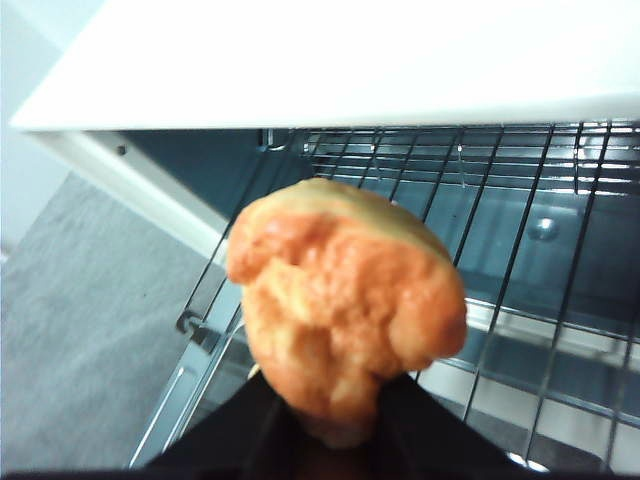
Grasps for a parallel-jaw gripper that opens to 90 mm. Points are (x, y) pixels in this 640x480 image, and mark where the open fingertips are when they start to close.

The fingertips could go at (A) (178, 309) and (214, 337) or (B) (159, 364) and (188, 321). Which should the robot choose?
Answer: A

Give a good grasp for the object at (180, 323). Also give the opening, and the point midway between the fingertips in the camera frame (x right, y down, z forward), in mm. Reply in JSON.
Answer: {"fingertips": [[179, 310], [218, 327]], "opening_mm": 55, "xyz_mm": [-111, 68, 384]}

